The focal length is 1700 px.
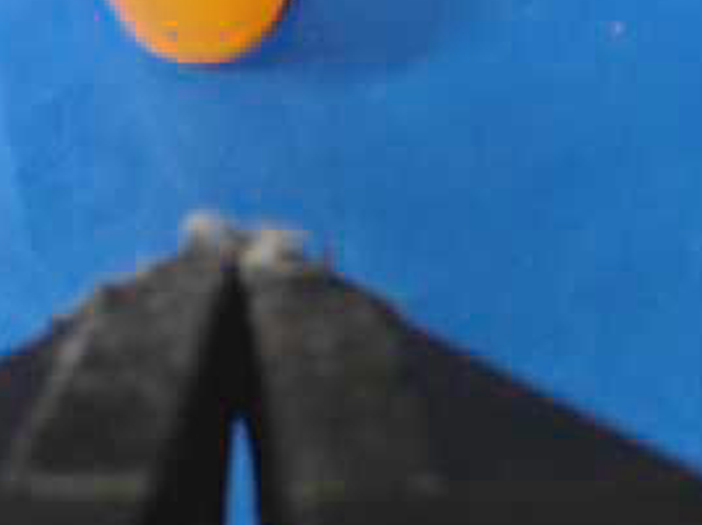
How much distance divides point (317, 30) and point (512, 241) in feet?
0.27

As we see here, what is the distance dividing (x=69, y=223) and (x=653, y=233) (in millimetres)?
151

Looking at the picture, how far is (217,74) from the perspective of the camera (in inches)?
17.95

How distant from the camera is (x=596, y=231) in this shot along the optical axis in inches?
16.35

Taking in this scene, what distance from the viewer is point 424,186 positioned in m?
0.43

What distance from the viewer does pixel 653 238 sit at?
41.2 centimetres

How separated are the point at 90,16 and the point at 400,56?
0.09 meters

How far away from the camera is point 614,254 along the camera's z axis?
0.41 meters

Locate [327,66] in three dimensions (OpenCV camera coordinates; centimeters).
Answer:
(-0.6, -5.2, 45.0)

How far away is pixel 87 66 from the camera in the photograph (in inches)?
18.35

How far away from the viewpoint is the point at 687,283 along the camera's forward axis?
40.5cm

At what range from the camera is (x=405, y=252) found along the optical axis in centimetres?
42.4

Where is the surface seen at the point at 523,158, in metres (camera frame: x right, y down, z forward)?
(0.043, -0.026, 0.427)

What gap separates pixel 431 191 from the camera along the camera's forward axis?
42.9 centimetres

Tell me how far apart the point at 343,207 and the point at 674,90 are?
8.7cm

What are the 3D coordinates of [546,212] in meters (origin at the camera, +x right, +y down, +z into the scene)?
(0.048, -0.012, 0.420)
